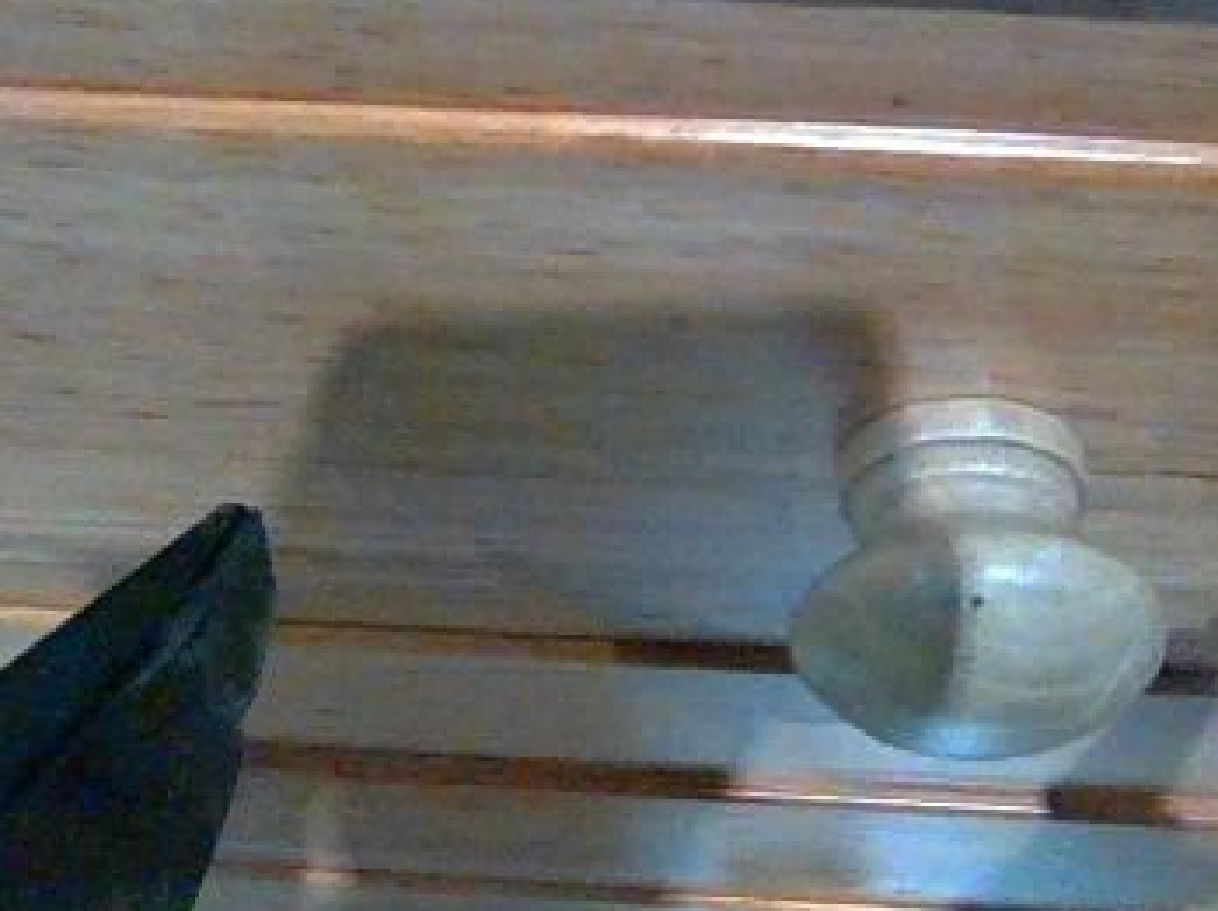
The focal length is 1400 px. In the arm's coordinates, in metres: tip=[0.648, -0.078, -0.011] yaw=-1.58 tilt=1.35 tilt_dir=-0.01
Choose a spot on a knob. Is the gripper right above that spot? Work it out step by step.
Knob: pixel (978, 623)
Where the gripper would land: (818, 567)
Gap right in the picture ~ 0.008 m
Gap up in the picture ~ -0.011 m
Picture right, in the arm's axes = (cos(yaw), sin(yaw)) = (cos(-1.58), sin(-1.58)) = (-0.009, -1.000)
Picture up, in the arm's axes = (-sin(yaw), cos(yaw)) = (1.000, -0.009)
Move = gap right * picture right + gap up * picture up = 0.008 * (-0.009, -1.000) + (-0.011) * (1.000, -0.009) = (-0.011, -0.008) m
Target = tip + move = (0.648, -0.078) + (-0.011, -0.008) = (0.637, -0.086) m
Length of the move = sqrt((-0.011)**2 + (-0.008)**2) = 0.014 m
Lined up (within 0.02 m)? 0.014 < 0.02, so yes
